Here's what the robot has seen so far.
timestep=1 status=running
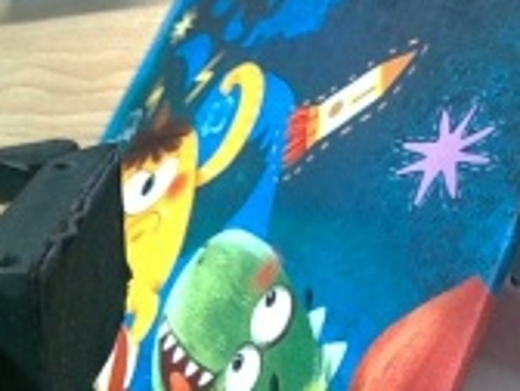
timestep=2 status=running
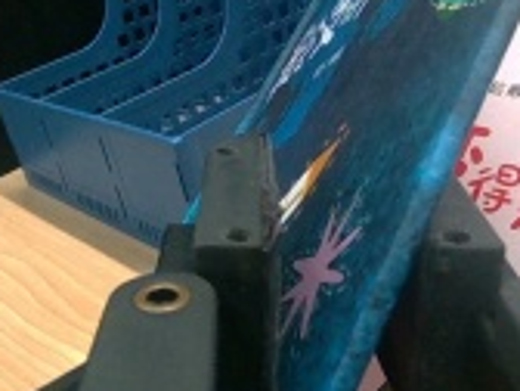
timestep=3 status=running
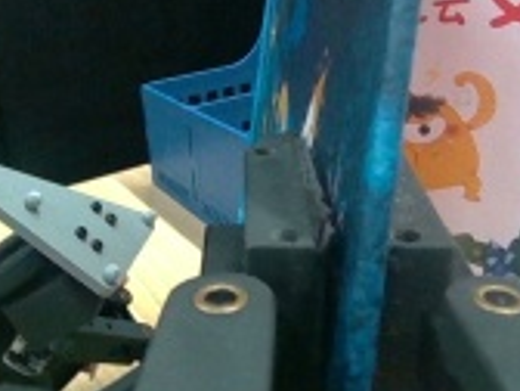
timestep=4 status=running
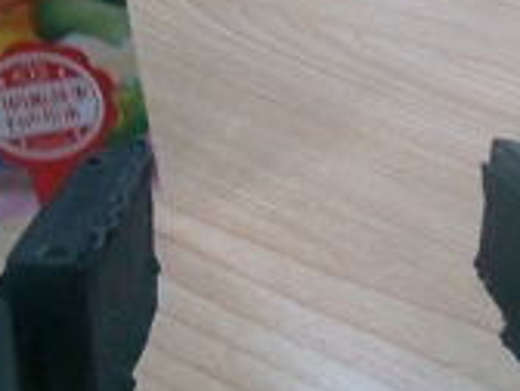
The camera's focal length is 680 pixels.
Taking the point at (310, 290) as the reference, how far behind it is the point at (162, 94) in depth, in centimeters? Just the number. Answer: 6.6
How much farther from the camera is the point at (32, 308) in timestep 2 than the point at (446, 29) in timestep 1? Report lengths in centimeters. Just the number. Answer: 26.2
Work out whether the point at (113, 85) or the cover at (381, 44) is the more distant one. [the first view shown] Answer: point at (113, 85)
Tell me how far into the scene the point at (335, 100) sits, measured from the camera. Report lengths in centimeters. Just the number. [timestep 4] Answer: 23.2
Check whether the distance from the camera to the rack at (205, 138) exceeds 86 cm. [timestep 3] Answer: nope
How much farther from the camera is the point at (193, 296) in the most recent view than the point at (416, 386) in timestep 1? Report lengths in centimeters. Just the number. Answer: 9.2
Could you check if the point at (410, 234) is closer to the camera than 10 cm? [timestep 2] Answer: yep
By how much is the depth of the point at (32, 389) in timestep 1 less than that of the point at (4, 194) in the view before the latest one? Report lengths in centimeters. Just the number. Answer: 14.8
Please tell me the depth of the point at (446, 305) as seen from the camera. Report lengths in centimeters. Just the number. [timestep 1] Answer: 9.9
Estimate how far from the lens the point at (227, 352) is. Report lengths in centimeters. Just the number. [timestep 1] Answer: 15.6
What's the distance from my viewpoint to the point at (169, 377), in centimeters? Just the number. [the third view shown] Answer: 6.5
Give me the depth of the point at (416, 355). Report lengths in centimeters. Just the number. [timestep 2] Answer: 7.8
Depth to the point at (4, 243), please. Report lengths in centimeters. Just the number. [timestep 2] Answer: 50.0
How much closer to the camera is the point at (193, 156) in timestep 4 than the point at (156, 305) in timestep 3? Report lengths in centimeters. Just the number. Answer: 20.4
